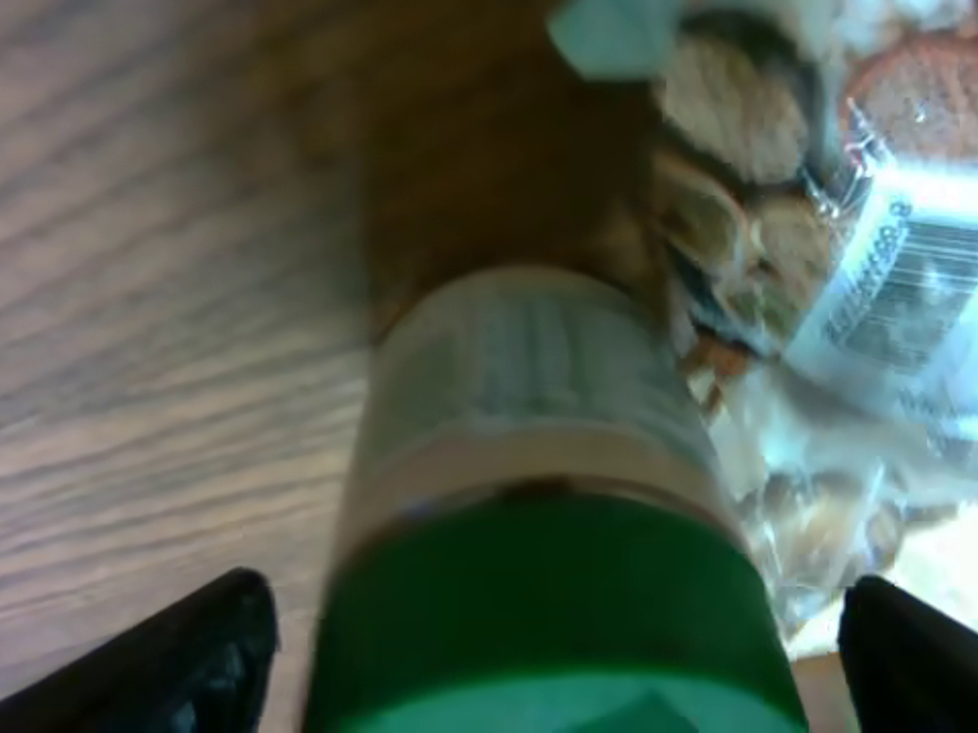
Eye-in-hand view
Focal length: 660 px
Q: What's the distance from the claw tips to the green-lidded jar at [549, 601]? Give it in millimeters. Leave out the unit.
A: 31
